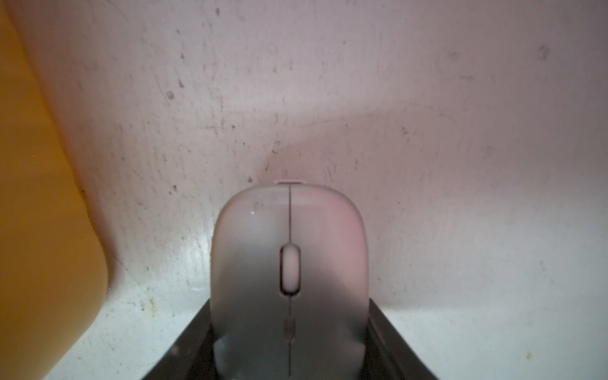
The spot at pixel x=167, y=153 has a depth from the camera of 3.6 inches.
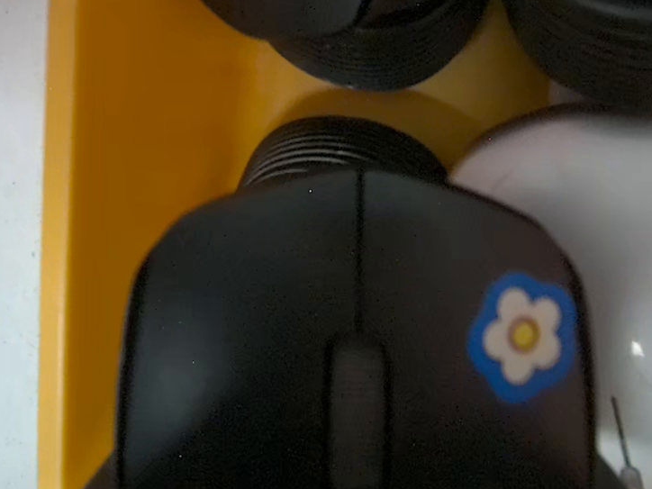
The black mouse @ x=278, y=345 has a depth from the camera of 3.1 inches.
